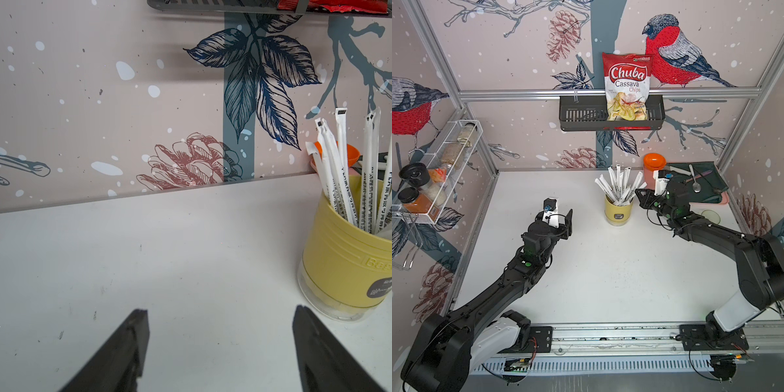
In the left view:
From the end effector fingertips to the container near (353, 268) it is 204 mm.
